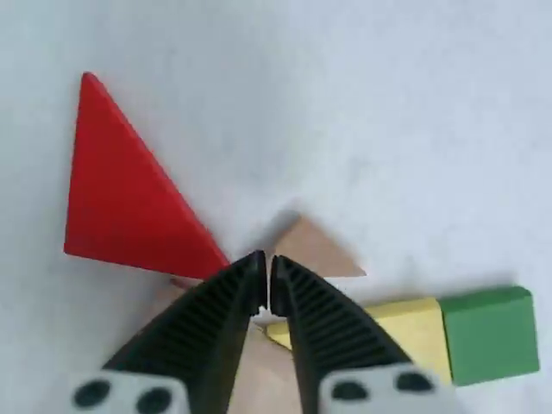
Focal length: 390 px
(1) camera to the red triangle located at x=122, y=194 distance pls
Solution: 147 millimeters
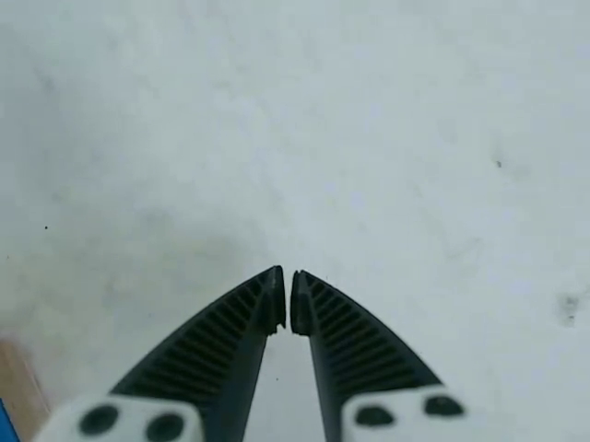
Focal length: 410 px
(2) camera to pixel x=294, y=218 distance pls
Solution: 156 millimeters
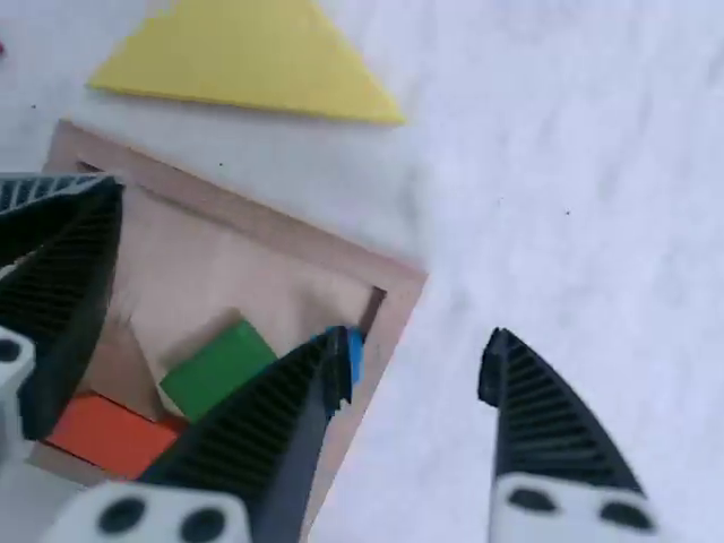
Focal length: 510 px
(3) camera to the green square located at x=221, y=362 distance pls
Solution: 165 millimeters
